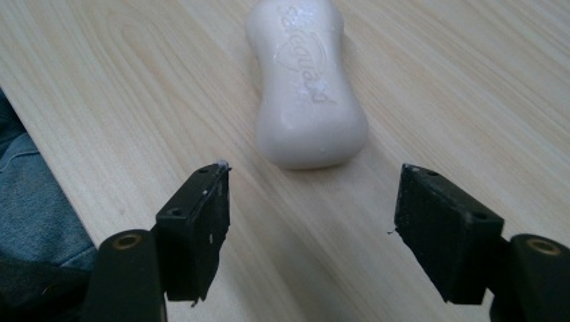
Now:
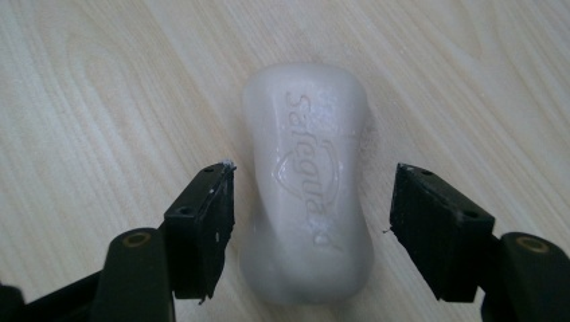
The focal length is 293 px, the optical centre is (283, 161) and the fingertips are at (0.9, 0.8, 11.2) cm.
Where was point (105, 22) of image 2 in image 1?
[134, 1]
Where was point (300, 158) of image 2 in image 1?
[294, 46]
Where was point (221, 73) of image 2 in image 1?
[226, 25]
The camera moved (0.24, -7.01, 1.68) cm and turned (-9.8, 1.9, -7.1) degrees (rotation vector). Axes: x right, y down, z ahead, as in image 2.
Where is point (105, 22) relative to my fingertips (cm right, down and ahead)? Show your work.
Same point in image 1: (134, 1)
Lens distortion: small
With the camera's turn undone = (134, 1) rotated by (9.8, -1.9, 7.1) degrees = (129, -97)
Parallax in y = -97 − 22 = -119 px
Pixels from centre = -97 − 161 = -258 px
Depth = (focal length × move down − pixels from centre × move ahead) / parallax = (293 × (-7.01) − (-258) × 1.68) / (-119) = (-2053.93 − (-433.44)) / (-119) = -1620.49 / (-119) = 13.6 cm
Right of the camera ≈ -8.4 cm
Down from the camera ≈ -6.6 cm
From the fingertips = (right, down, depth) − fingertips = (-8.4, -6.6, 13.6) − (0.9, 0.8, 11.2) = (-9.3, -7.4, 2.4) cm
Is that point where the fingertips would close? no
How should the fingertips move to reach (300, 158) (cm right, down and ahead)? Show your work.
Same point in image 1: (294, 46)
Lens distortion: small
With the camera's turn undone = (294, 46) rotated by (9.8, -1.9, 7.1) degrees = (303, -14)
Parallax in y = -14 − 158 = -172 px
Pixels from centre = -14 − 161 = -175 px
Depth = (focal length × move down − pixels from centre × move ahead) / parallax = (293 × (-7.01) − (-175) × 1.68) / (-172) = (-2053.93 − (-294)) / (-172) = -1759.93 / (-172) = 10.2 cm
Right of the camera = (x − centre x) × depth / focal length = (300 − 283) × 10.2 / 293 = 0.6 cm
Down from the camera = (y − centre y) × depth / focal length = (158 − 161) × 10.2 / 293 = -0.1 cm
From the fingertips = (right, down, depth) − fingertips = (0.6, -0.1, 10.2) − (0.9, 0.8, 11.2) = (-0.3, -0.9, -1.0) cm
Is that point where the fingertips would close? maybe
